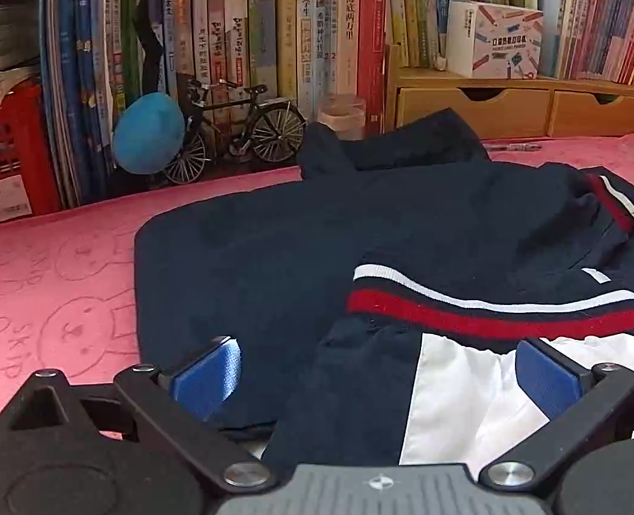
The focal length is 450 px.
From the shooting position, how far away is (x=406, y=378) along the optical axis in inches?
7.85

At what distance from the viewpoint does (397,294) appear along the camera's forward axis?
0.754ft

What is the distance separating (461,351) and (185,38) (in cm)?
38.5

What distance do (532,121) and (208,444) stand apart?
599mm

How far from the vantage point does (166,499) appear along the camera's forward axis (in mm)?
53

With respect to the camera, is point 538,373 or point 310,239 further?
point 310,239

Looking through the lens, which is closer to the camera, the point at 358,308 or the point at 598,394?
the point at 598,394

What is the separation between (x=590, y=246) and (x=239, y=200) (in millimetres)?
269

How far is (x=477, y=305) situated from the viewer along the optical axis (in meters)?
0.232

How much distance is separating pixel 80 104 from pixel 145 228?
0.156 meters

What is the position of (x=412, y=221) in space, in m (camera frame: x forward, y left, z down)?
(0.307, -0.066, -0.025)

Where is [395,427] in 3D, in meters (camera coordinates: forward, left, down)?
(0.186, -0.033, 0.075)

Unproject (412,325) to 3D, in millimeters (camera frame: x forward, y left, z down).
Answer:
(219, -47, 34)

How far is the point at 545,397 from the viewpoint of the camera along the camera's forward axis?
0.372 feet

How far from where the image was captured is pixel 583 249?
288 millimetres

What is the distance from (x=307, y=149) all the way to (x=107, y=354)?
0.242m

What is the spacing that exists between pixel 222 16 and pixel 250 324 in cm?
33.6

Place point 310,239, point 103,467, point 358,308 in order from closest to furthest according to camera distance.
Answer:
point 103,467, point 358,308, point 310,239

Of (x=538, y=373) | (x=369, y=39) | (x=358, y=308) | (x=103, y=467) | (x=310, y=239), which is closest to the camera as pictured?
(x=103, y=467)

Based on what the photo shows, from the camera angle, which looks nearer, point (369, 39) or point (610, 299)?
point (610, 299)

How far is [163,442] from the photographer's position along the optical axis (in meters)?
0.073

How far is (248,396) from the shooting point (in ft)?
0.621

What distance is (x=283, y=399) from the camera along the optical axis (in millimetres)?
187
